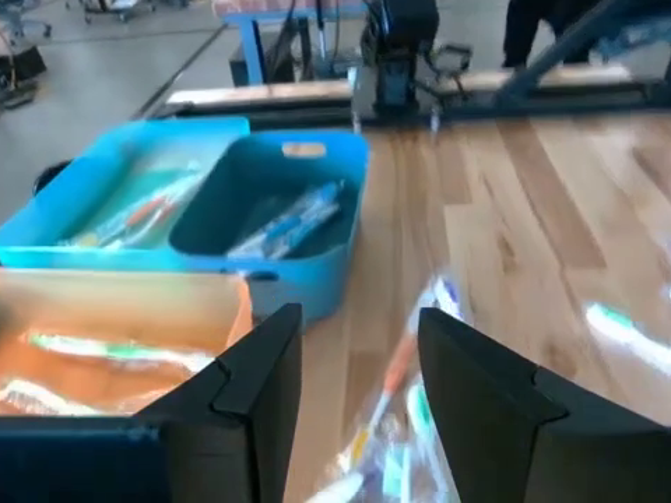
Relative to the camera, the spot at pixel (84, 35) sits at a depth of 16 ft.
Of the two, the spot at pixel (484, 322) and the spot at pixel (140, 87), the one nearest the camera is the spot at pixel (484, 322).
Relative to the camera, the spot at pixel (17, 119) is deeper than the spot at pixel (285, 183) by 9 ft.
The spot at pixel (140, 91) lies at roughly 11 ft from the camera.
